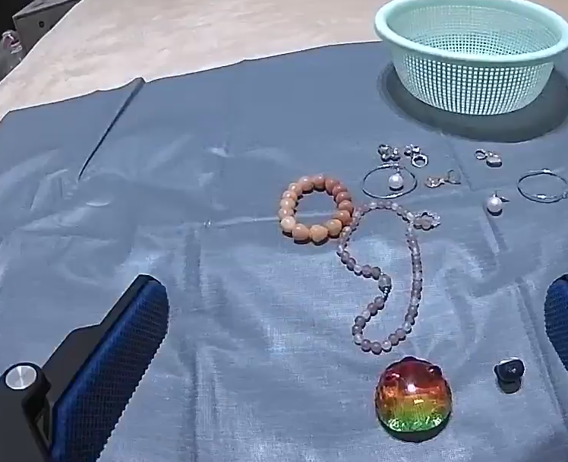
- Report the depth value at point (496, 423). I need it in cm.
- 23.5 centimetres
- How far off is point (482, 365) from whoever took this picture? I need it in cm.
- 25.9 centimetres
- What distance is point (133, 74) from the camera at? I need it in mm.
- 649 millimetres
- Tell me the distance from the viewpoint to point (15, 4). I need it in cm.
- 181.1 centimetres
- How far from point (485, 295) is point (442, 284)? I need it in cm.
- 3.0 centimetres
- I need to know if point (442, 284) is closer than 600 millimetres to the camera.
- yes
